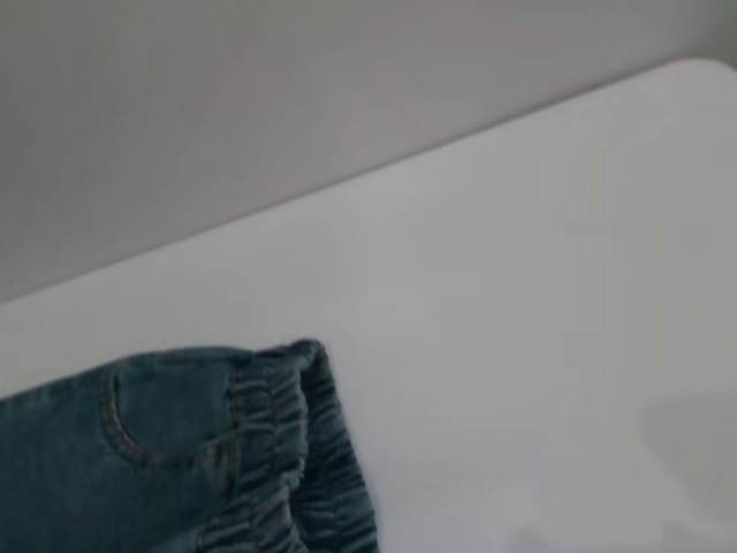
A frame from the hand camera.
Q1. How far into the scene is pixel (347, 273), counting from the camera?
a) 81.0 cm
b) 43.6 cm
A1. b

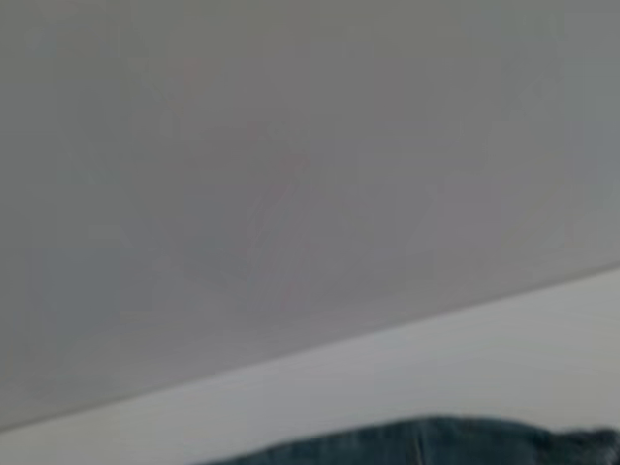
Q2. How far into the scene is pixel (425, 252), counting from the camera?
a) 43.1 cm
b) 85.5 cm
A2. a

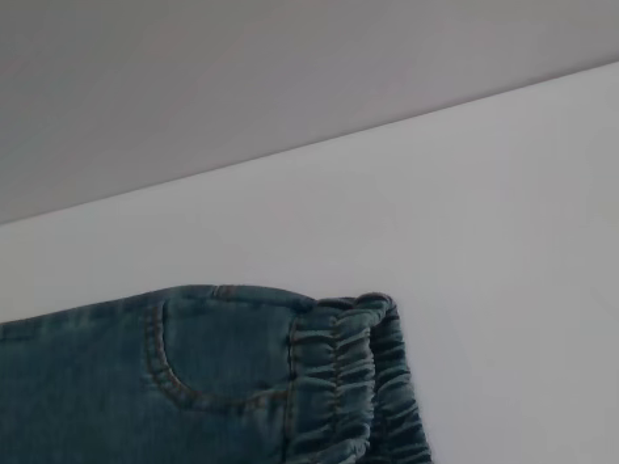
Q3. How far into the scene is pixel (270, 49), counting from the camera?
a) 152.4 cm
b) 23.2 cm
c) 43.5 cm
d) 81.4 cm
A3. c

